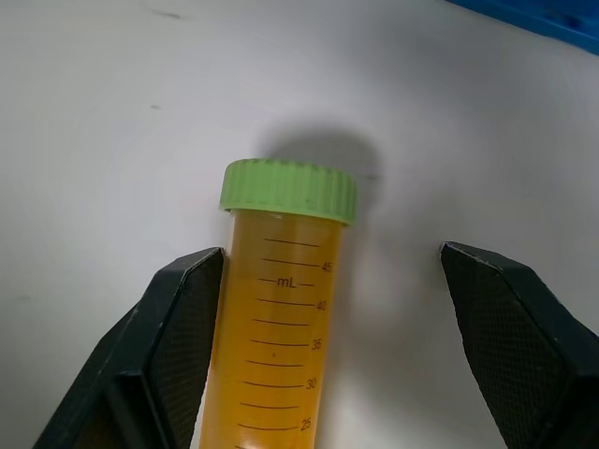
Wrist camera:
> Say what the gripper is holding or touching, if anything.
Possibly touching a capped plastic tube
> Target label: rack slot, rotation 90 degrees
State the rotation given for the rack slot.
90 degrees
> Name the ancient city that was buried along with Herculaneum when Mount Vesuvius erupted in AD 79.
The city was Pompeii.
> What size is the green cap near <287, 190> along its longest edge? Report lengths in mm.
36
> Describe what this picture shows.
A capped, graduated plastic tube that looks orange lies between two dark gripper fingers over a pale surface, with part of a blue object in the top right corner.
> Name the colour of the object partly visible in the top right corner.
It is blue.
